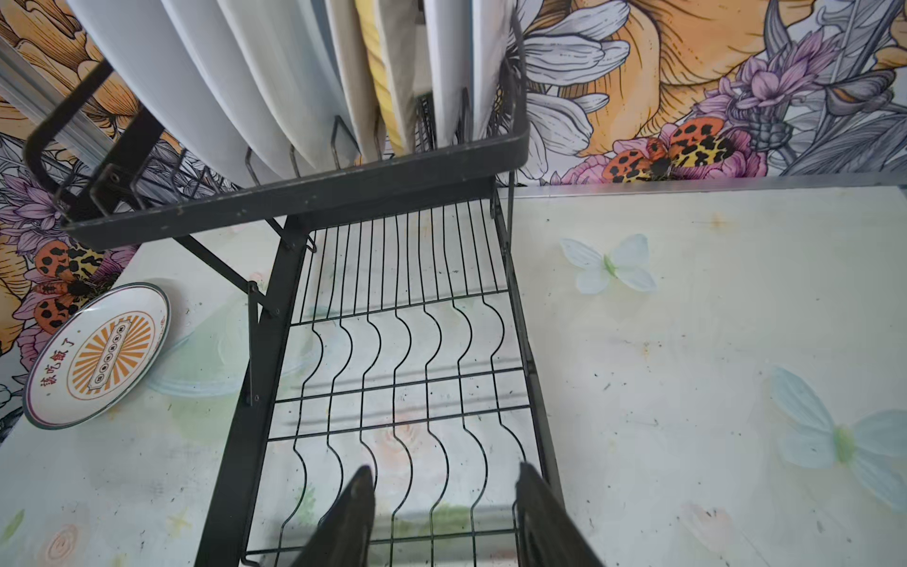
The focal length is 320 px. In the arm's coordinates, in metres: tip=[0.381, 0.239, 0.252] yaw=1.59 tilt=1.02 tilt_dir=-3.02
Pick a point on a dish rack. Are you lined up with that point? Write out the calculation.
Dish rack: pixel (395, 335)
Going straight down, the gripper lands at: (484, 497)
Offset right in the picture ≈ -0.091 m
Offset up in the picture ≈ 0.152 m
Picture right, in the arm's axes = (cos(yaw), sin(yaw)) = (cos(1.59), sin(1.59)) = (-0.019, 1.000)
Picture up, in the arm's axes = (-sin(yaw), cos(yaw)) = (-1.000, -0.019)
Move = offset right × picture right + offset up × picture up = -0.091 × (-0.019, 1.000) + 0.152 × (-1.000, -0.019) = (-0.150, -0.094) m
Goal = tip + move = (0.381, 0.239) + (-0.150, -0.094) = (0.231, 0.145) m
Length of the move = √((-0.150)² + (-0.094)²) = 0.177 m
Lined up (within 0.02 m)? 0.177 ≥ 0.02, so no
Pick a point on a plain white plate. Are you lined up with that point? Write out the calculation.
Plain white plate: pixel (281, 40)
Going straight down, the gripper lands at: (484, 497)
Offset right in the picture ≈ -0.053 m
Offset up in the picture ≈ 0.145 m
Picture right, in the arm's axes = (cos(yaw), sin(yaw)) = (cos(1.59), sin(1.59)) = (-0.019, 1.000)
Picture up, in the arm's axes = (-sin(yaw), cos(yaw)) = (-1.000, -0.019)
Move = offset right × picture right + offset up × picture up = -0.053 × (-0.019, 1.000) + 0.145 × (-1.000, -0.019) = (-0.144, -0.056) m
Goal = tip + move = (0.381, 0.239) + (-0.144, -0.056) = (0.237, 0.183) m
Length of the move = √((-0.144)² + (-0.056)²) = 0.155 m
Lined up (within 0.02 m)? 0.155 ≥ 0.02, so no
